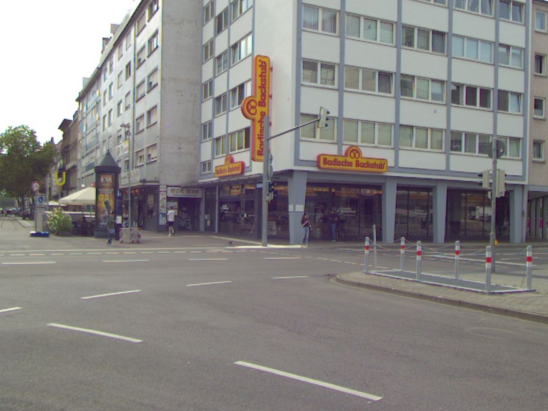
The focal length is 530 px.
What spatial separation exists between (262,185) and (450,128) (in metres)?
13.7

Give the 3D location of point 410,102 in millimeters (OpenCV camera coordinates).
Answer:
(7894, -5771, 31547)

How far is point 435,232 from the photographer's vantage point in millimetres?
33018

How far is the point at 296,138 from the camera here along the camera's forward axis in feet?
91.7

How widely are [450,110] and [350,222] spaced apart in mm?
8871

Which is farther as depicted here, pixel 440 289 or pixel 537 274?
pixel 537 274

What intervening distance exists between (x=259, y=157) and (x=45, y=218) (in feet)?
52.2

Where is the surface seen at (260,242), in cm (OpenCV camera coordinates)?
(-73, 181, 2641)

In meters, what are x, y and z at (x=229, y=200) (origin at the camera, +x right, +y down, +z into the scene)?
(-3.64, -0.41, 42.04)

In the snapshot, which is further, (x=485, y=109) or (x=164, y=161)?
(x=164, y=161)

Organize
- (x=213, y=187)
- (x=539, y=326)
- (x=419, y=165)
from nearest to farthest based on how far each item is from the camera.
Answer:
(x=539, y=326)
(x=419, y=165)
(x=213, y=187)

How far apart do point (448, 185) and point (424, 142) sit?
6.03 meters

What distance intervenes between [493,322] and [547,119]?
110ft

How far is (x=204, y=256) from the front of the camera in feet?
61.2

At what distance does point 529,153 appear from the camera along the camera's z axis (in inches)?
1472

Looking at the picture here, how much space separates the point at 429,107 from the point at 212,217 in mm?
16246

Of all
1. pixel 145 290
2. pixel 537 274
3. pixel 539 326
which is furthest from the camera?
pixel 537 274

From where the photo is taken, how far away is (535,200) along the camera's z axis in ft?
166

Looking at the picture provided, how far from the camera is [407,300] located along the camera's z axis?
1079 cm

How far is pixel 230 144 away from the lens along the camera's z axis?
34.8 metres

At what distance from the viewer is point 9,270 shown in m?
12.7

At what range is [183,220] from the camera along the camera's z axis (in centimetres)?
4149
